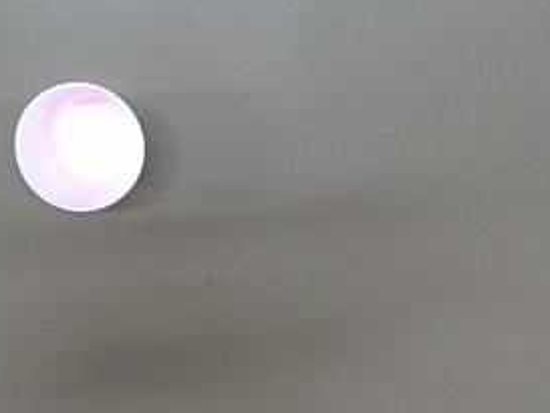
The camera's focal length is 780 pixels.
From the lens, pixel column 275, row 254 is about 57.8 cm away.
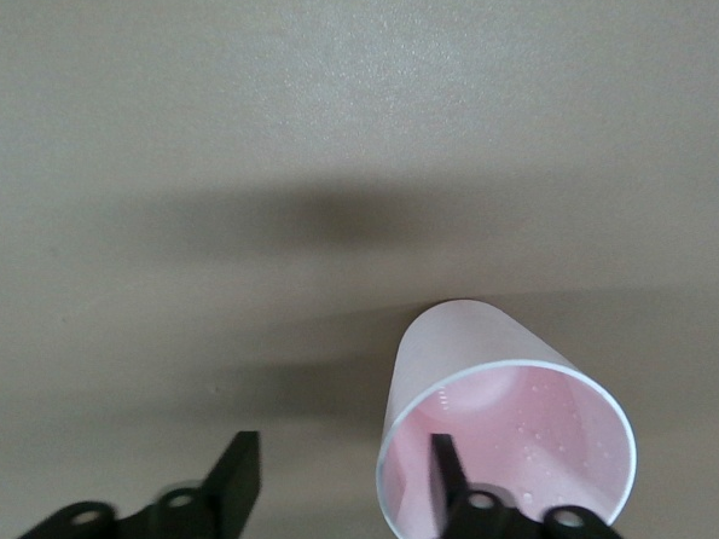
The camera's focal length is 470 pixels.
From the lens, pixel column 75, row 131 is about 19.2 cm away.
